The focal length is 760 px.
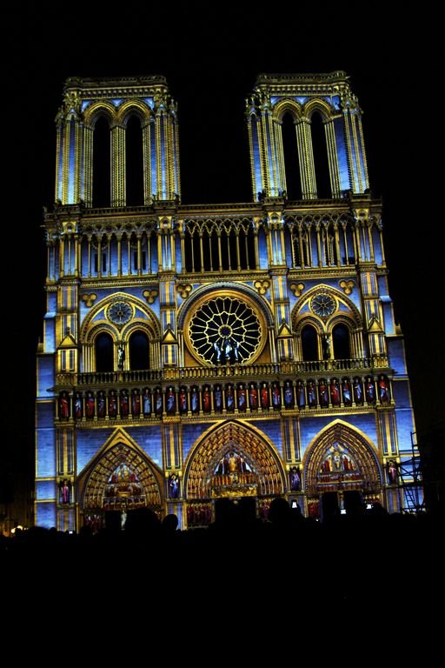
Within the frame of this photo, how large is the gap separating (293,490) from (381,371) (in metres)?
7.90

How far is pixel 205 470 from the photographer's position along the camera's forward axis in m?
39.9

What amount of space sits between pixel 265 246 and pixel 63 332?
12.3m

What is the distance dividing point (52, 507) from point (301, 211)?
21.4 metres

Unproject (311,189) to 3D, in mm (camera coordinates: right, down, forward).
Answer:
(5324, -8648, 45281)

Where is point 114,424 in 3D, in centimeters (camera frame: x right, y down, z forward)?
(-569, 477, 3981)

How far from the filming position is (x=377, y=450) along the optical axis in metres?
39.8

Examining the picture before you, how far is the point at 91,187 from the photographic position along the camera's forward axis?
147 feet

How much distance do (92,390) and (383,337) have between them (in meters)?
16.0

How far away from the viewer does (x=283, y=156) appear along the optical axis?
1802 inches

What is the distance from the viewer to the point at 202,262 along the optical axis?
42906 millimetres

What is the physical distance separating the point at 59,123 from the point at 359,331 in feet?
70.7

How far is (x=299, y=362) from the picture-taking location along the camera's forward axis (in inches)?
1606

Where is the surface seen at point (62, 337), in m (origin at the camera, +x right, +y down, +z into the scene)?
(-8.71, 0.17, 41.16)

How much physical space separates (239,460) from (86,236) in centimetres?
1526

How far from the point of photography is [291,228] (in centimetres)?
4381

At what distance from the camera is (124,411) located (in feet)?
131

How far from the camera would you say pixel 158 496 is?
39312 mm
